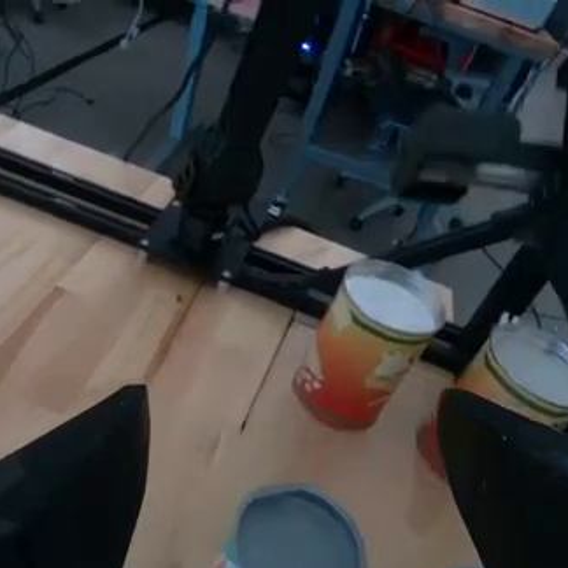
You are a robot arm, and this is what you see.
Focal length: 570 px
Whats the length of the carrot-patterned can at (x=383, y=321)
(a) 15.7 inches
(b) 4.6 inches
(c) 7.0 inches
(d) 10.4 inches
(b)
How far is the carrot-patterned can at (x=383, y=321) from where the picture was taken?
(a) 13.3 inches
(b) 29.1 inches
(a)
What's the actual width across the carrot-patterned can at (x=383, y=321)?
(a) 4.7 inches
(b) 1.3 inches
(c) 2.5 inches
(c)
